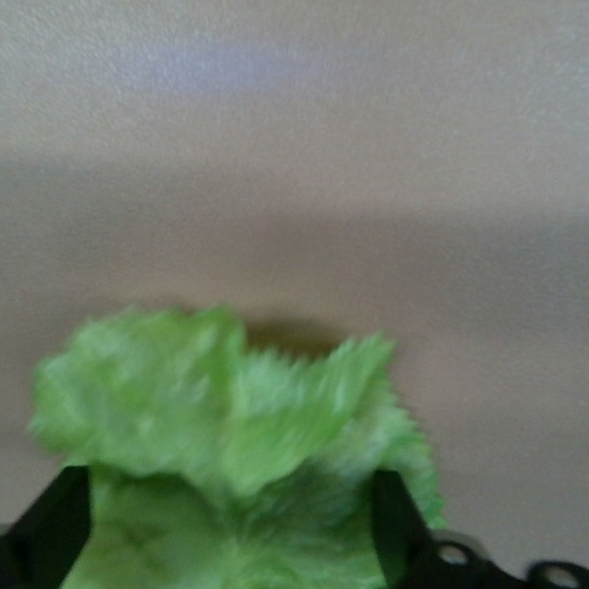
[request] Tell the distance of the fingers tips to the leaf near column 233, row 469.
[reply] 4.5 cm
